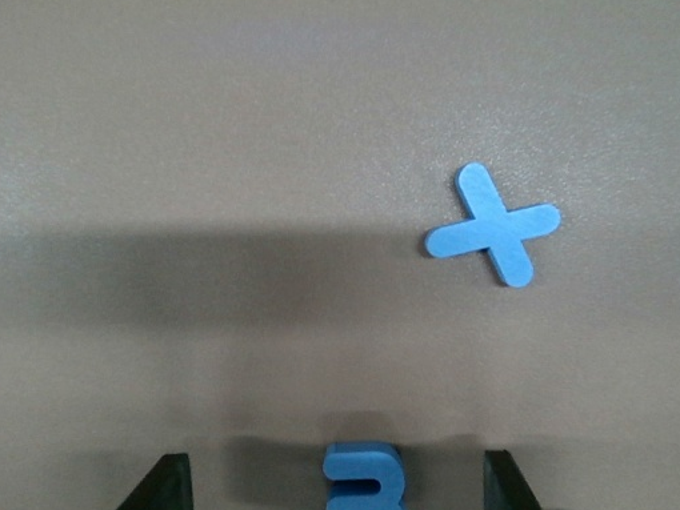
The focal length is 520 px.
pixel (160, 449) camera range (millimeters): 160
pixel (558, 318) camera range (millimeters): 148
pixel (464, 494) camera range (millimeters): 154
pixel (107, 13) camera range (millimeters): 152
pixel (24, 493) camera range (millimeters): 164
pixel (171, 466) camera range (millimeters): 140
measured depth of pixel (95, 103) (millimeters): 154
